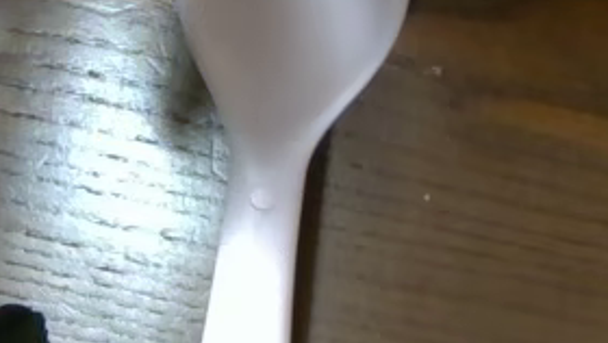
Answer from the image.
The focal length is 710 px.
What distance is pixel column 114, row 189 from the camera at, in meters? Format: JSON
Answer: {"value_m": 0.129}
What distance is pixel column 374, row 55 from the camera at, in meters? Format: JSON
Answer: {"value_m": 0.108}
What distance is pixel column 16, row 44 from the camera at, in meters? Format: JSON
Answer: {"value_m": 0.117}
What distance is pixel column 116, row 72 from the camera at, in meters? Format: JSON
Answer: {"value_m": 0.117}
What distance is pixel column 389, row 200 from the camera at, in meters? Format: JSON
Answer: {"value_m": 0.124}
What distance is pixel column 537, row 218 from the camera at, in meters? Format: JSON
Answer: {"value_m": 0.123}
